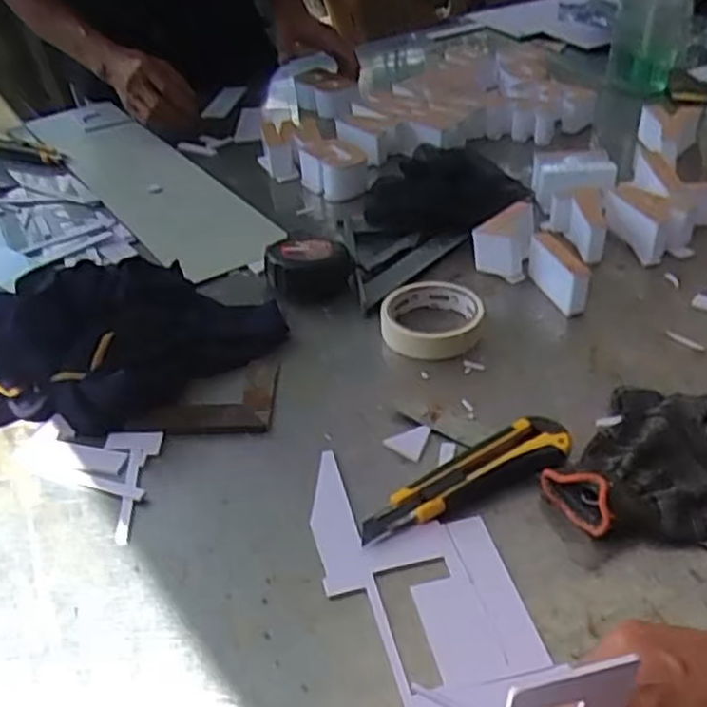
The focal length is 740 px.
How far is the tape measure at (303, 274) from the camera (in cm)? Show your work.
Opposite edges: (264, 269), (353, 269)
Actual span: about 9.0 cm
Apparent span = 353 - 264 = 89 px
Distance = focal length * actual span / apparent span = 740 * 9.0 / 89 = 74.8 cm
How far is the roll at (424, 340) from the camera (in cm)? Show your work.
Opposite edges: (379, 320), (483, 320)
Actual span: about 9.4 cm
Apparent span = 483 - 379 = 104 px
Distance = focal length * actual span / apparent span = 740 * 9.4 / 104 = 66.9 cm
